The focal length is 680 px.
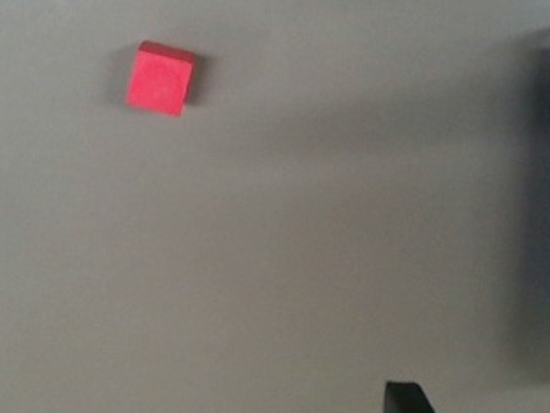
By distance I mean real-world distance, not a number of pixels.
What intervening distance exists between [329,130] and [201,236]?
11.3cm

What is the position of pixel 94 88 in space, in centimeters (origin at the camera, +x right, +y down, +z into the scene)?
(-11.5, -7.5, 42.3)

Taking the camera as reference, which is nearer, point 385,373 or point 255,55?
point 255,55

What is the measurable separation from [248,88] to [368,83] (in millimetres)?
76

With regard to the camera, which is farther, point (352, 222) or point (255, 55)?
point (352, 222)

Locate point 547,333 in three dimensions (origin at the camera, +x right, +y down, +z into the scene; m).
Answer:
(0.197, 0.091, 0.513)

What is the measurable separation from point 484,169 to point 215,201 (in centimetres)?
18.0

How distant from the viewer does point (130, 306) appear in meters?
0.48

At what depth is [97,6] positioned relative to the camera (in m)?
0.40

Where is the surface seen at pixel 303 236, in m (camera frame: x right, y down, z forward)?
(0.019, 0.020, 0.472)

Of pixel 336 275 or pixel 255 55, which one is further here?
pixel 336 275

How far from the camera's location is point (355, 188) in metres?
0.46

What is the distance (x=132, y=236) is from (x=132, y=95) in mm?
104

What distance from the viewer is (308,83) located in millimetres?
431

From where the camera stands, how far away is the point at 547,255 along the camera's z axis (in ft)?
1.60

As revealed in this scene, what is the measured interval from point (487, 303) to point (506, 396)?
84mm

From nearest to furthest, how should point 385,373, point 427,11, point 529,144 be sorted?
1. point 427,11
2. point 529,144
3. point 385,373

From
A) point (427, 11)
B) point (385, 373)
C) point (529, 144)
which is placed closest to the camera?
point (427, 11)

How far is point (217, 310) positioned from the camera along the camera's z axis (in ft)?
1.60

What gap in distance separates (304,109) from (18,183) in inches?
7.72

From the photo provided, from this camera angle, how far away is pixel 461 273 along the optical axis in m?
0.49

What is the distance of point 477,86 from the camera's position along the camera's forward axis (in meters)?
0.44

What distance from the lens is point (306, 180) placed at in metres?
0.46
